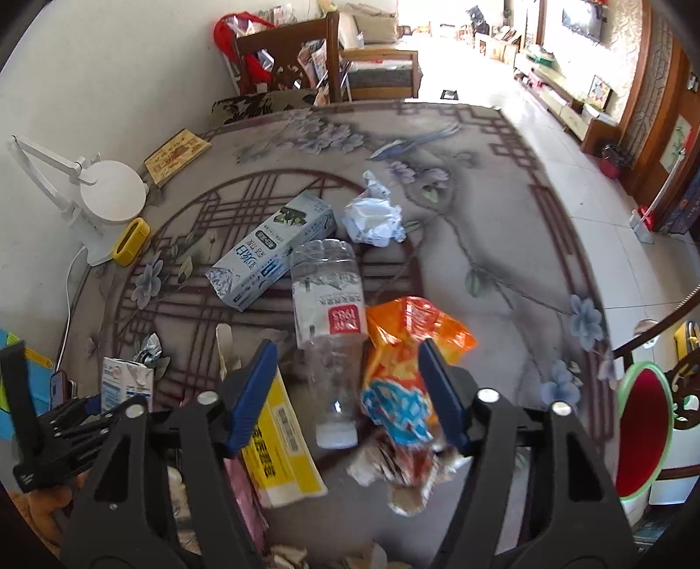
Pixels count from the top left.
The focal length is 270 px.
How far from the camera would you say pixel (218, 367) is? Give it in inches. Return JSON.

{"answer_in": 9.7}

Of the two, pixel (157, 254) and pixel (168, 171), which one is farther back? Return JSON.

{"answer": "pixel (168, 171)"}

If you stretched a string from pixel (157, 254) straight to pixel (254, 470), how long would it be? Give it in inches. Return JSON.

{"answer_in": 13.8}

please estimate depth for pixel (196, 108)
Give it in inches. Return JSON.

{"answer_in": 27.7}

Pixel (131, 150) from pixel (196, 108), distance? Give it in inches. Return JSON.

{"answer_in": 13.1}

